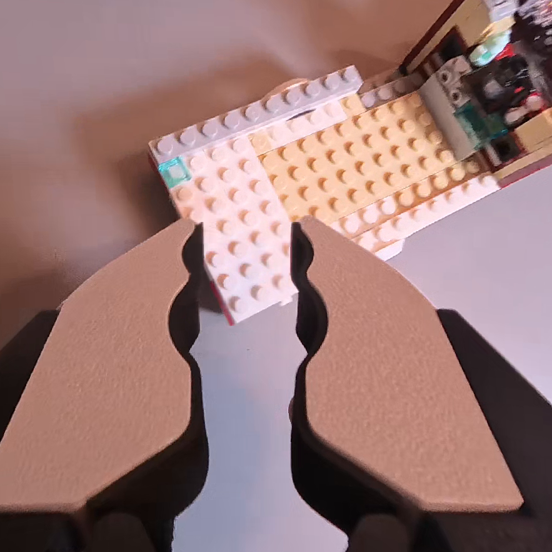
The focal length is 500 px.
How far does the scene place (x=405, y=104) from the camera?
192mm

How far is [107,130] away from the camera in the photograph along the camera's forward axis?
18.2 cm

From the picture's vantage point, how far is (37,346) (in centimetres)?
8.5

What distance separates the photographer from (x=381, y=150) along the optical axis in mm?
187

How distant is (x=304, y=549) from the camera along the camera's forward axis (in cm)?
17.4

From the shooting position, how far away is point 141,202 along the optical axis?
0.181 metres

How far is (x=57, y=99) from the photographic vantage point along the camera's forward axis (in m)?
0.179

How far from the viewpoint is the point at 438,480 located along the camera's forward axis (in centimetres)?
6.8
